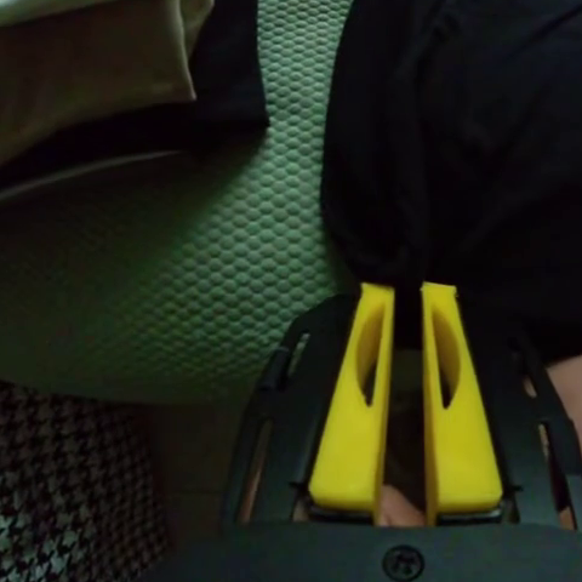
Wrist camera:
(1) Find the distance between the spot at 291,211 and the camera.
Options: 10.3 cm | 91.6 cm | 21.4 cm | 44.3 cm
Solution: 21.4 cm
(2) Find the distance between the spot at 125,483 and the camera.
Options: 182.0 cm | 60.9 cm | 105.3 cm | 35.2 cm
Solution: 60.9 cm
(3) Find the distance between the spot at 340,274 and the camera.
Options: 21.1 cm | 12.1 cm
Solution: 21.1 cm
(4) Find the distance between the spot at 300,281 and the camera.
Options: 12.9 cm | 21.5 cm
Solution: 21.5 cm
